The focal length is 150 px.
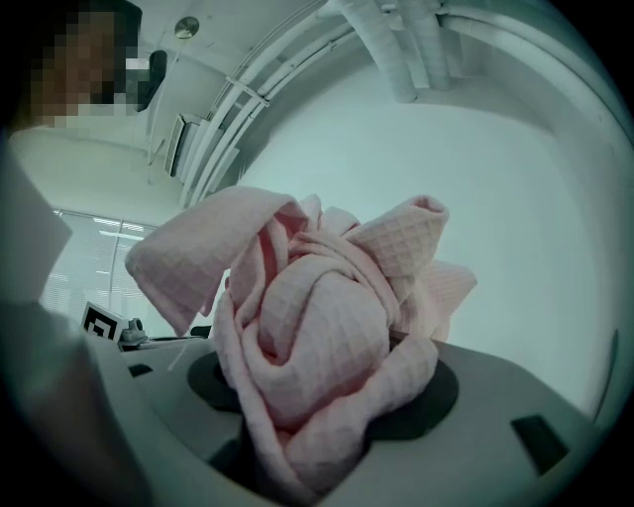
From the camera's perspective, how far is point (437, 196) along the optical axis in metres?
0.407

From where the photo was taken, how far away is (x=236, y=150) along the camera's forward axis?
1419 mm

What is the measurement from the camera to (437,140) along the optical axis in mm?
404

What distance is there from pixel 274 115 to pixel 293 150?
98.4 centimetres

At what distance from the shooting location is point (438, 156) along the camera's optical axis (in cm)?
40.5

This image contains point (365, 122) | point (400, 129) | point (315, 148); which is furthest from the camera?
point (315, 148)

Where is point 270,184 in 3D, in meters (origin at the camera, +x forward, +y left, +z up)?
(1.064, 0.354, 0.516)

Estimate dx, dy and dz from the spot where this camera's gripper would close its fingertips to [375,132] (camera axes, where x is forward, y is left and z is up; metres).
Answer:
(0.466, -0.285, 0.622)

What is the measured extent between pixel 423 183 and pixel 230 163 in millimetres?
2086

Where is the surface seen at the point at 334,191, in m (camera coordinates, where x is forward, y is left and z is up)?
(0.677, -0.081, 0.286)

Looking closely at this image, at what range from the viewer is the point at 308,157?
839 millimetres

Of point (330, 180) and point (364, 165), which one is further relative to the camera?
point (330, 180)

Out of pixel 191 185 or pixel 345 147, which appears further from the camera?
pixel 191 185

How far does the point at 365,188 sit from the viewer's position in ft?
1.900

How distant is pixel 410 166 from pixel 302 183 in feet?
1.881

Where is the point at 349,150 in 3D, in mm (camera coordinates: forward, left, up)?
(654, -159, 509)

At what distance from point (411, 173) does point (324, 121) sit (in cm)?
74.0

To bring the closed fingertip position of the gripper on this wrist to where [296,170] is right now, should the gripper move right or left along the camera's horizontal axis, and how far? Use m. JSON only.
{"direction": "left", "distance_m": 0.125}

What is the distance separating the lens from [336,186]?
2.207 feet

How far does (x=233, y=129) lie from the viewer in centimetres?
112.5

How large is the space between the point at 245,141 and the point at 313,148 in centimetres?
144.5

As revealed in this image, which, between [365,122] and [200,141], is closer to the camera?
[365,122]

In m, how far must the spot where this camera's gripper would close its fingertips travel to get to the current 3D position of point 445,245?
0.494

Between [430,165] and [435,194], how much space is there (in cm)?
12.0

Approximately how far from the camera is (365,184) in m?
0.582

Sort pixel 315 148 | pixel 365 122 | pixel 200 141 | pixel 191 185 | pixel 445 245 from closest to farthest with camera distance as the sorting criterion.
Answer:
pixel 445 245 → pixel 365 122 → pixel 315 148 → pixel 200 141 → pixel 191 185
